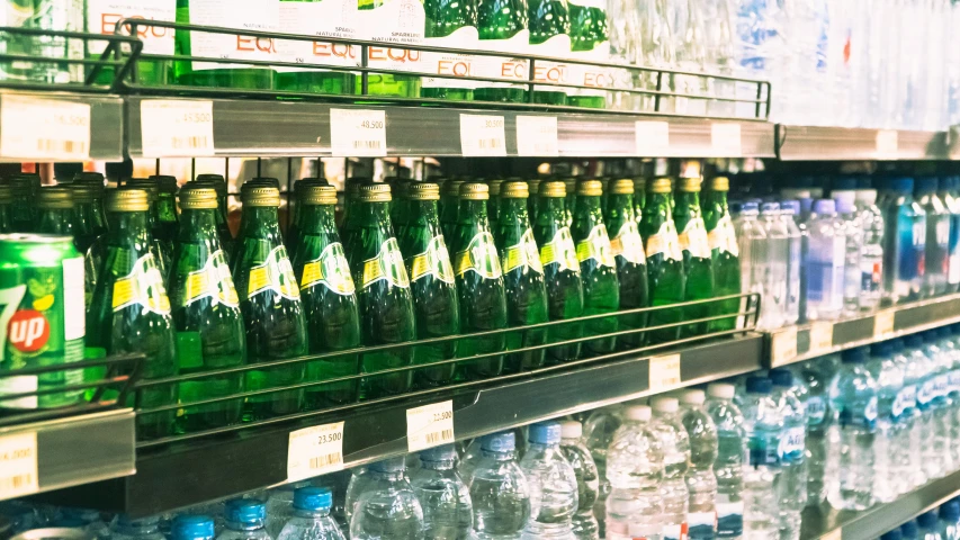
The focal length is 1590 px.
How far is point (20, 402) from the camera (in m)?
1.129
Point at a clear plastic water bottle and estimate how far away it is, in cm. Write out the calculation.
Position in the image: (854, 431)
Edge pixels: (854, 509), (857, 348)
Apparent size = √((857 − 854)² + (509 − 348)²) = 161 px
Actual size ≈ 24.1 cm
Distance = focal length × actual size / apparent size = 1590 × 24.1 / 161 = 238.0 cm
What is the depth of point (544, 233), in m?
1.657
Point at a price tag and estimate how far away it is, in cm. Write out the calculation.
Position in the image: (177, 127)
Edge pixels: (140, 126), (213, 129)
Apparent size = √((213 − 140)² + (129 − 126)²) = 73 px
Actual size ≈ 5.5 cm
Distance = focal length × actual size / apparent size = 1590 × 5.5 / 73 = 119.8 cm
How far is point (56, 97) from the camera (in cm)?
111.7
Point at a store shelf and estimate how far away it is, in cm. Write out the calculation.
Position in the image: (385, 429)
Edge pixels: (59, 502), (762, 344)
Apparent size = √((762 − 59)² + (502 − 344)²) = 721 px
Actual size ≈ 61.7 cm
Distance = focal length × actual size / apparent size = 1590 × 61.7 / 721 = 136.1 cm
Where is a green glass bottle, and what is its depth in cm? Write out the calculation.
Position in the image: (134, 308)
Edge pixels: (118, 191), (152, 437)
Apparent size = √((152 − 118)² + (437 − 191)²) = 248 px
Actual size ≈ 19.3 cm
Distance = focal length × actual size / apparent size = 1590 × 19.3 / 248 = 123.7 cm
